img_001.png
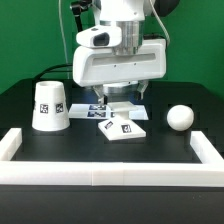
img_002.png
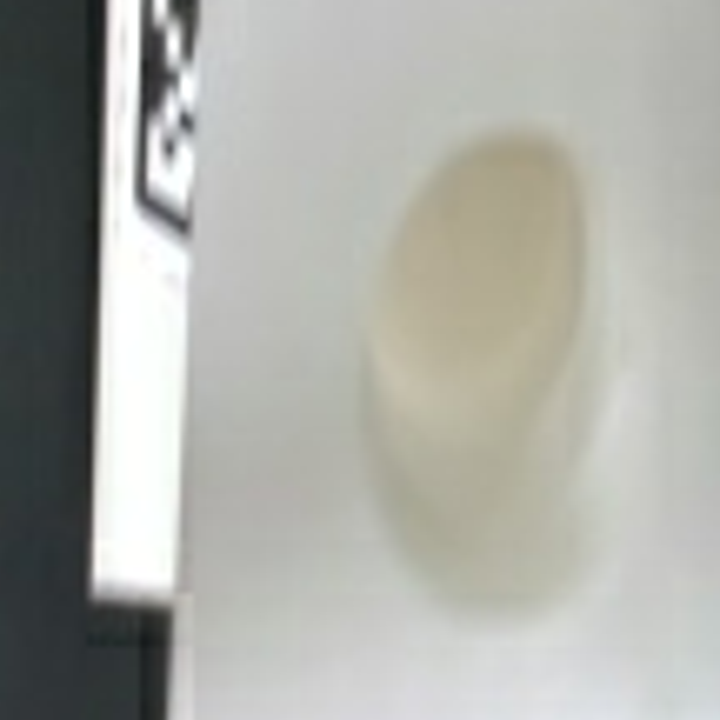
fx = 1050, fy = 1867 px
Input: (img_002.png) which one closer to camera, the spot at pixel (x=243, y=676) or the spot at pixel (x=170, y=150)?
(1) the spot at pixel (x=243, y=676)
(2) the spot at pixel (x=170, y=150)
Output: (1)
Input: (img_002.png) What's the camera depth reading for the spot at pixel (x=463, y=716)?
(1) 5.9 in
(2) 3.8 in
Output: (2)
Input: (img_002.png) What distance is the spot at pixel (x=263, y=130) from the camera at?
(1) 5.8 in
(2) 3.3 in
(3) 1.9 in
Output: (2)
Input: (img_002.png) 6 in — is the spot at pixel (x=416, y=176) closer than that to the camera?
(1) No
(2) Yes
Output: (2)
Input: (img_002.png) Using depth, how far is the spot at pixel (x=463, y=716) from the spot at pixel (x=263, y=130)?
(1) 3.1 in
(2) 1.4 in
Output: (2)
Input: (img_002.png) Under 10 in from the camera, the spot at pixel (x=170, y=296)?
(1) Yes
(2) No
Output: (1)
